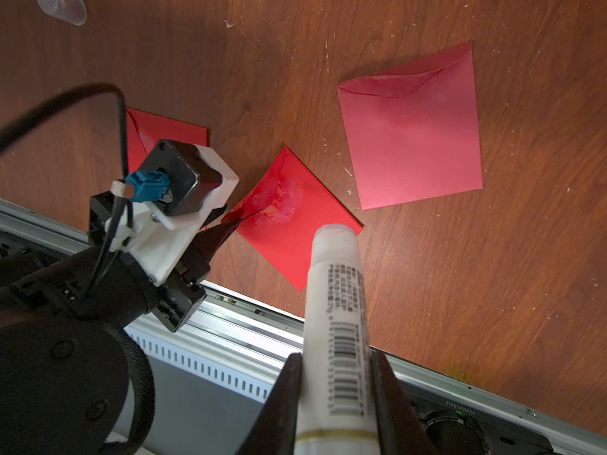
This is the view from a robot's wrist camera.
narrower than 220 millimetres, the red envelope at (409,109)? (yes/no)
yes
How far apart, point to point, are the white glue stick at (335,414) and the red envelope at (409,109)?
The vector from the white glue stick at (335,414) to the red envelope at (409,109) has a length of 208 millimetres.
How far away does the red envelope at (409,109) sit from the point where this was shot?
The distance between the lens and the red envelope at (409,109) is 214 millimetres.
